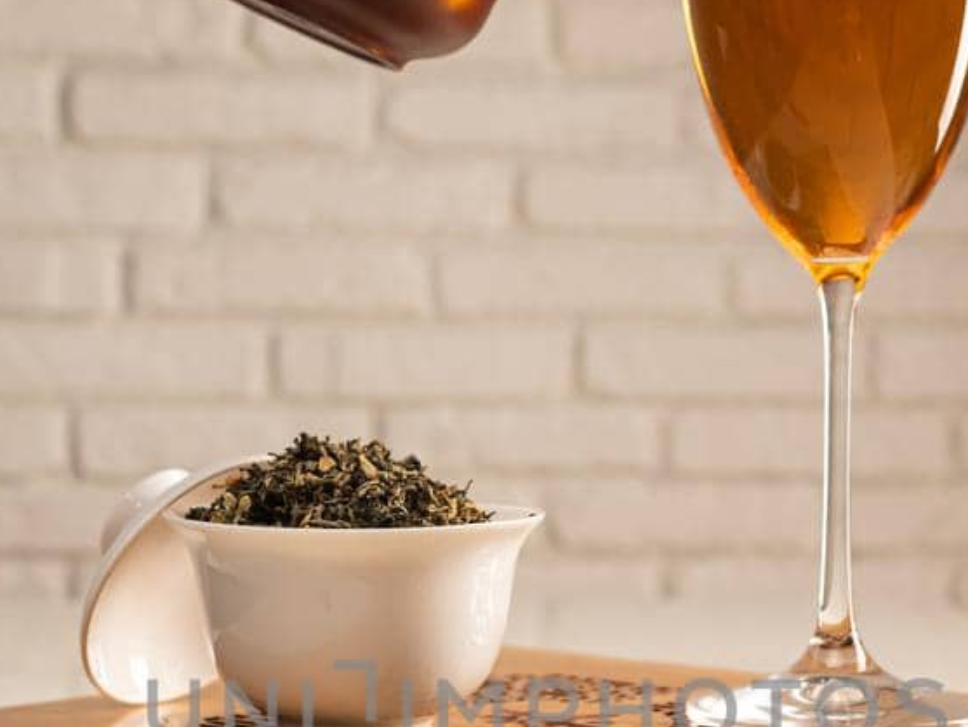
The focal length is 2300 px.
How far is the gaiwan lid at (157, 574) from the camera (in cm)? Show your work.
Endpoints: (166, 470), (143, 708)
Physical size ~ 8.5 cm
Apparent size = sqrt((166 - 143)**2 + (708 - 470)**2) = 239 px
Distance from the camera = focal length * physical size / apparent size = 2300 * 8.5 / 239 = 81.8 cm
